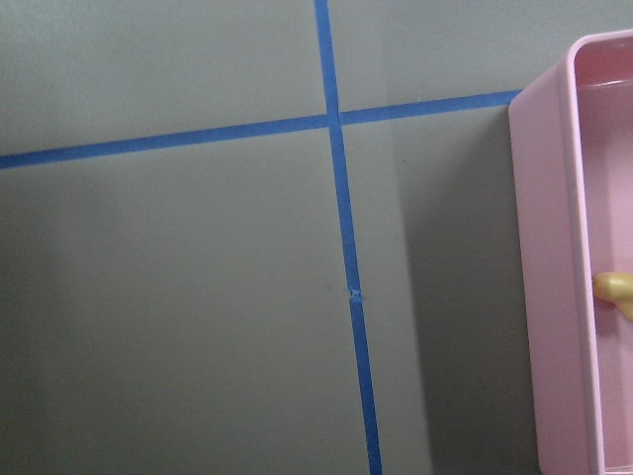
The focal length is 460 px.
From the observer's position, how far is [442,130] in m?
0.351

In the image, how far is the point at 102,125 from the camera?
0.352 m

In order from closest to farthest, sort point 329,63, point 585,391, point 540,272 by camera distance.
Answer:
point 585,391
point 540,272
point 329,63

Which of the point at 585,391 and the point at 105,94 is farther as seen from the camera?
the point at 105,94

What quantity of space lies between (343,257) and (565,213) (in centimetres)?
15.6

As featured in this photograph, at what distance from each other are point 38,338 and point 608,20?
0.506 metres

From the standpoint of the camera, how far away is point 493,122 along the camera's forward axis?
350 mm

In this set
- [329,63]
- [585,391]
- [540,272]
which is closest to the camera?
[585,391]

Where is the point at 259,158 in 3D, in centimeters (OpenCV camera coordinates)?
(-4.4, -6.3, 35.4)

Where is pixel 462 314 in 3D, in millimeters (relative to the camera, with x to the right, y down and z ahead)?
(114, 58, 361)

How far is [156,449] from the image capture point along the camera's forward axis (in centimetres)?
37.1

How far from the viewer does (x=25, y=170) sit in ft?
1.165

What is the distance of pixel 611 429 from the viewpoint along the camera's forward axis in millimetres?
364

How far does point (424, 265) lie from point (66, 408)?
12.12 inches

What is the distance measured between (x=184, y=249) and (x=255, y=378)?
0.116 m

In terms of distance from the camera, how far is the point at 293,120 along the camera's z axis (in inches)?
13.83

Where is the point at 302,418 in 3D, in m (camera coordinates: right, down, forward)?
(-0.012, 0.143, 0.369)

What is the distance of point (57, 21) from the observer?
34.7cm

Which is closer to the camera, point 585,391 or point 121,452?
point 585,391

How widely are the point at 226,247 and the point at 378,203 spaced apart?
123 mm

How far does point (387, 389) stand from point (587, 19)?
32.2cm

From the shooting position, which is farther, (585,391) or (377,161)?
(377,161)

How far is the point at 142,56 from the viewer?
34.8 centimetres
